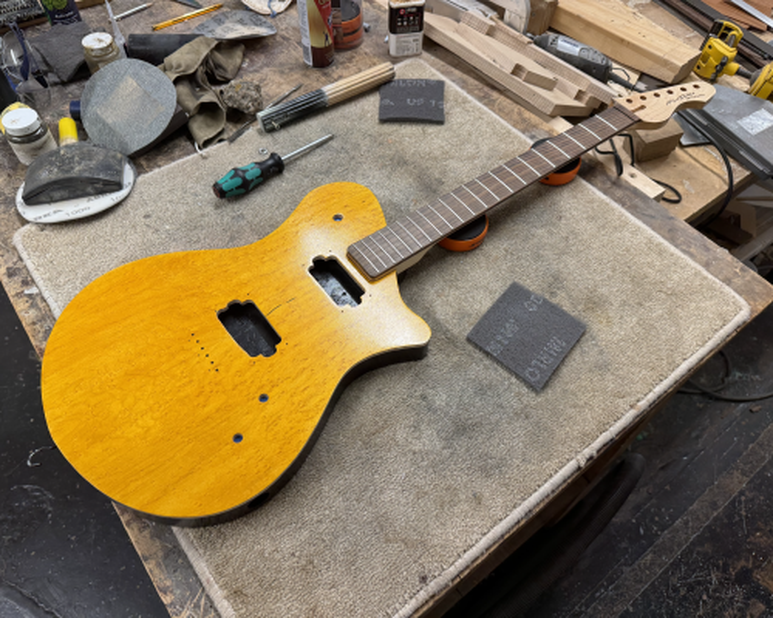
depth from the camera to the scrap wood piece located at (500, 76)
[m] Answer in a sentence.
In this image, the depth of the scrap wood piece located at (500, 76) is roughly 1.233 metres.
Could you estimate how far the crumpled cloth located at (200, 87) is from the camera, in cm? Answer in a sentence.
The crumpled cloth located at (200, 87) lies at roughly 118.1 centimetres from the camera.
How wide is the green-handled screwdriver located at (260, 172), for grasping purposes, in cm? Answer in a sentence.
The width of the green-handled screwdriver located at (260, 172) is 3.4 centimetres.
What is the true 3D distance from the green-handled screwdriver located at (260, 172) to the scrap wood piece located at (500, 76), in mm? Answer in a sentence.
Between the green-handled screwdriver located at (260, 172) and the scrap wood piece located at (500, 76), the distance is 500 millimetres.
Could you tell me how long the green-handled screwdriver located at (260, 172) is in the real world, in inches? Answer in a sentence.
Tip to tip, the green-handled screwdriver located at (260, 172) measures about 8.4 inches.
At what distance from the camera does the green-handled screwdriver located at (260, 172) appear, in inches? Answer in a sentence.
From the viewpoint of this photo, the green-handled screwdriver located at (260, 172) is 42.2 inches away.
